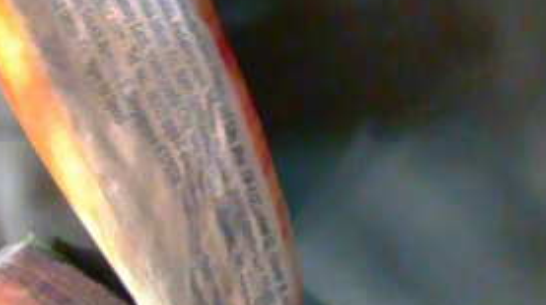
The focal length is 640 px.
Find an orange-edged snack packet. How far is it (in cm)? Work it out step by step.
Location: (93, 16)
Edge pixels: (46, 162), (236, 71)
Apparent size = sqrt((236 - 46)^2 + (162 - 71)^2) = 211 px
Real size: about 2.6 cm
Distance from the camera = focal length * real size / apparent size = 640 * 2.6 / 211 = 7.9 cm
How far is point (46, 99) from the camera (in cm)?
7.5
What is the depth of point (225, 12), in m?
0.118
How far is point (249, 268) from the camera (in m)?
0.082
